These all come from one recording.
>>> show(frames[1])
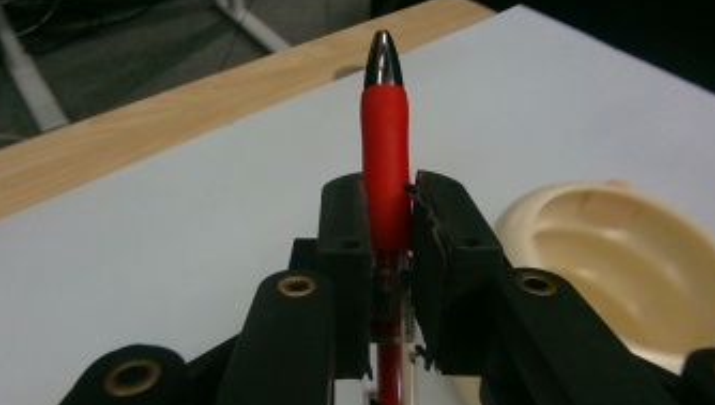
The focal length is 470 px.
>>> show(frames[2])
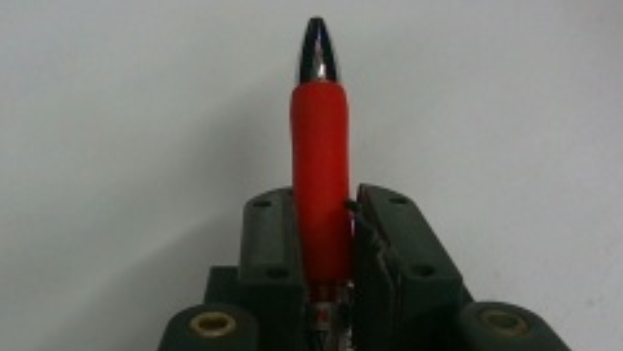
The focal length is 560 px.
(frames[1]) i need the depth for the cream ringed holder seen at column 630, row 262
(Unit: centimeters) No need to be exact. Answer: 23
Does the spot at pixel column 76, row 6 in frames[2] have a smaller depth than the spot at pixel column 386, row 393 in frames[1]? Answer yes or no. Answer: no
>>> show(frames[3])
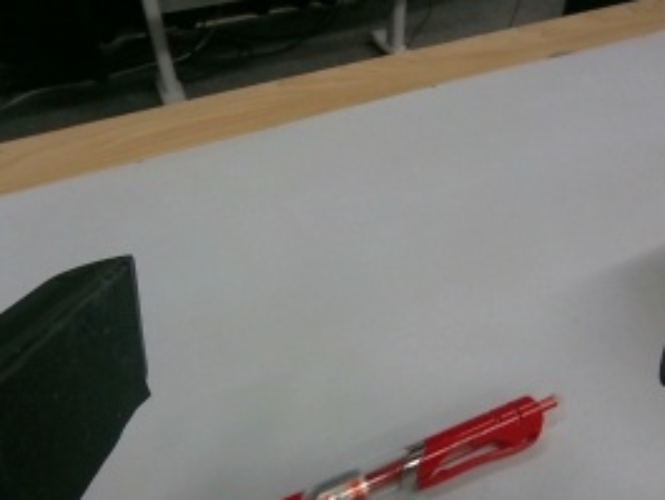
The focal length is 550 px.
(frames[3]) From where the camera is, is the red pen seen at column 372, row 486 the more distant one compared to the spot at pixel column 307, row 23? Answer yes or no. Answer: no
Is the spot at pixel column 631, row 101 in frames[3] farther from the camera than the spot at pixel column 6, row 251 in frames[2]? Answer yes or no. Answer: yes
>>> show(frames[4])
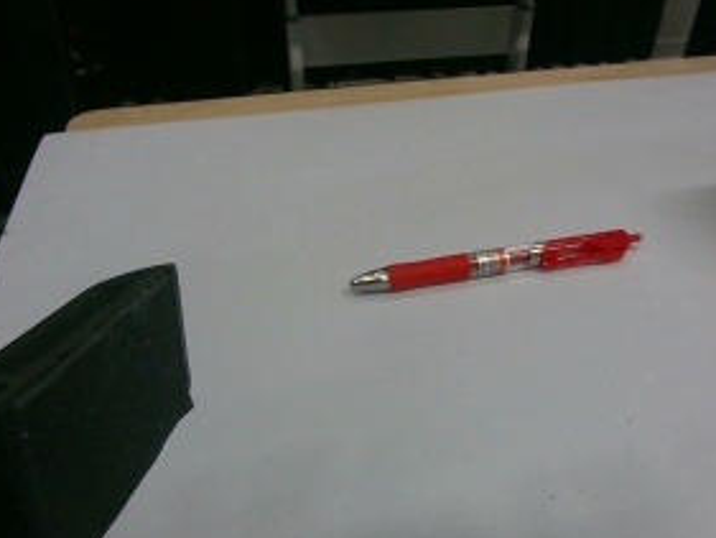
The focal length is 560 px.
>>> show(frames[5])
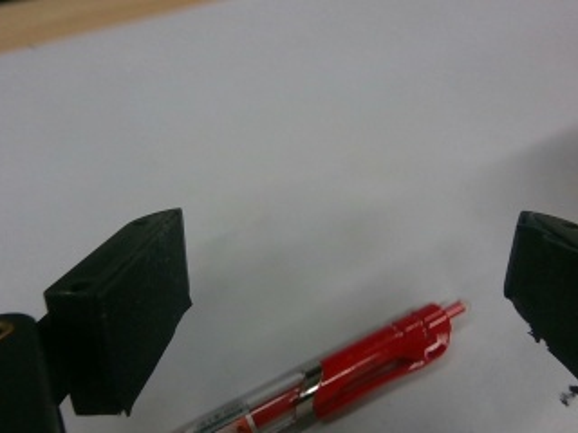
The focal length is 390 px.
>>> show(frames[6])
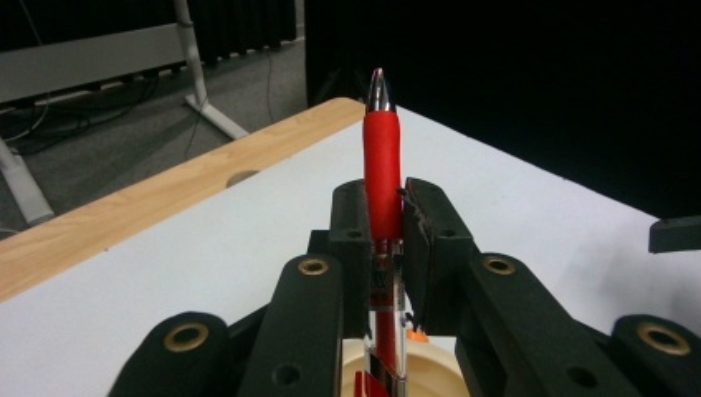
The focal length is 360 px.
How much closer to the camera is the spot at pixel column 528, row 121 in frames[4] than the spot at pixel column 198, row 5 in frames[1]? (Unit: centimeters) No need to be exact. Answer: 143
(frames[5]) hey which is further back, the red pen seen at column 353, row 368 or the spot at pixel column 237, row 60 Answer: spot at pixel column 237, row 60
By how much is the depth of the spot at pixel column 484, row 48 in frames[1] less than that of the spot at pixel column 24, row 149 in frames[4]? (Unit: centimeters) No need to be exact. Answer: 81
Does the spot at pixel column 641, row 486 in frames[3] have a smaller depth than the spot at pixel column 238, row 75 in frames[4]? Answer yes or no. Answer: yes
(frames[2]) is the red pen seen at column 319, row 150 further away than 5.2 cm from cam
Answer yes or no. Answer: yes
